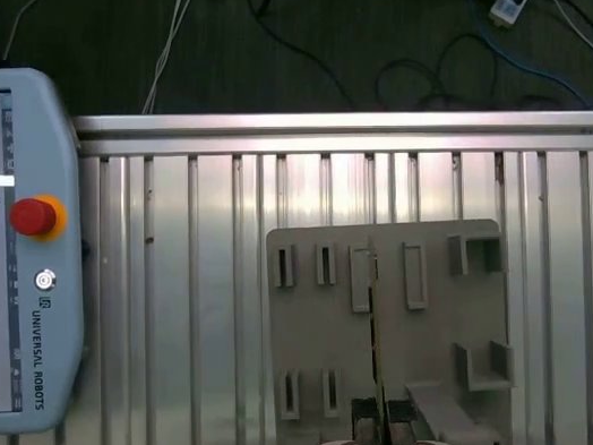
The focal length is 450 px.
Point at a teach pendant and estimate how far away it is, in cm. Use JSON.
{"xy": [33, 253], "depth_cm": 35.6}
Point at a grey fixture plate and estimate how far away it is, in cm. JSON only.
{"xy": [332, 343], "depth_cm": 39.3}
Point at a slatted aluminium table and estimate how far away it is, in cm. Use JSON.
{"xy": [582, 310], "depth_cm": 40.8}
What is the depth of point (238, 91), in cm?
125.6
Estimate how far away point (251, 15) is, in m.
1.26
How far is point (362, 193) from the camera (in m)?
0.41
